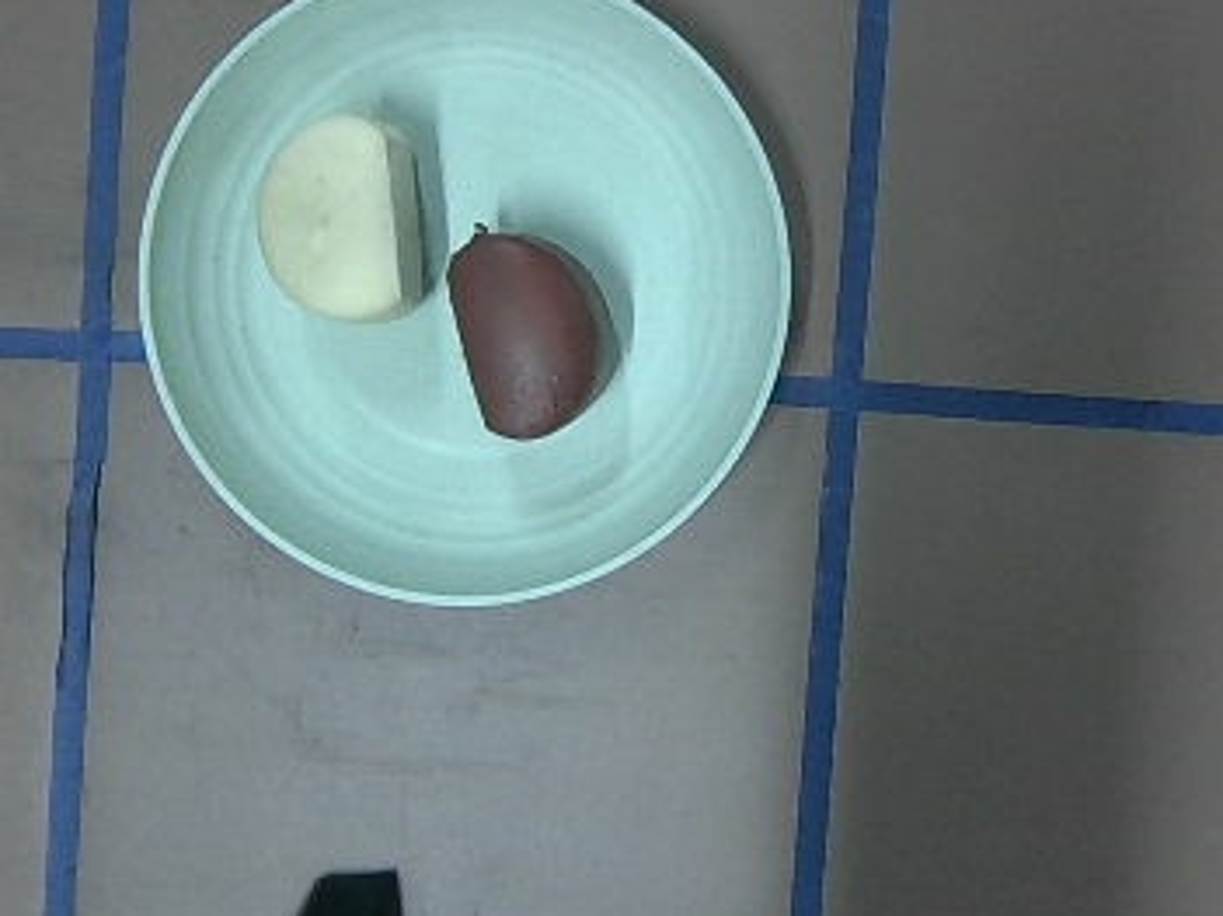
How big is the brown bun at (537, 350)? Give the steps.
Physical span ≈ 6.2 cm
Edge pixels: (507, 230), (557, 430)
Span in the image = √((557 − 507)² + (430 − 230)²) = 206 px
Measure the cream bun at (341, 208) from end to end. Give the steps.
Physical span ≈ 6.2 cm
Edge pixels: (341, 113), (341, 318)
Span in the image = 318 − 113 = 205 px
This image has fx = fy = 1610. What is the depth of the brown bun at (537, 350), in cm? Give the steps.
Distance from the camera = focal length × physical span ÷ span in the image = 1610 × 6.2 ÷ 206 = 48.5 cm
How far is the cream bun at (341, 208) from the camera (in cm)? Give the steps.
Distance from the camera = focal length × physical span ÷ span in the image = 1610 × 6.2 ÷ 205 = 48.7 cm
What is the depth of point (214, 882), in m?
0.527
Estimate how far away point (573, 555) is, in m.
0.510
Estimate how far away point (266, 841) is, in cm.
52.7
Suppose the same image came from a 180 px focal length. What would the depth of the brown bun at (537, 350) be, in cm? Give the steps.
Distance from the camera = focal length × physical span ÷ span in the image = 180 × 6.2 ÷ 206 = 5.4 cm
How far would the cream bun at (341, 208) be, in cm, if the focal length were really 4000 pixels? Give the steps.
Distance from the camera = focal length × physical span ÷ span in the image = 4000 × 6.2 ÷ 205 = 121.0 cm
